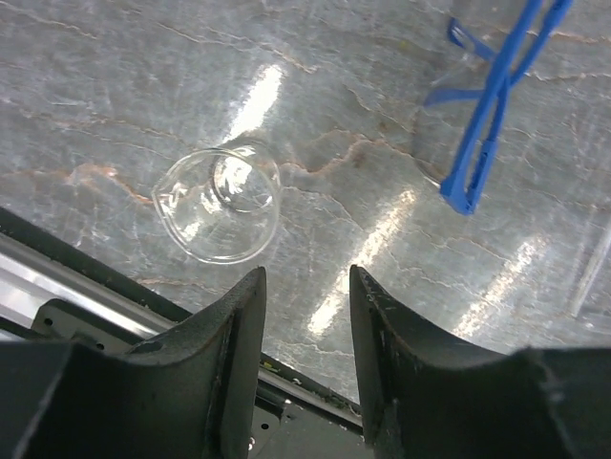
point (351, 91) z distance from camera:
9 inches
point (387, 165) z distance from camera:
9 inches
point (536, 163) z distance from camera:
9 inches
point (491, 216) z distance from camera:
10 inches
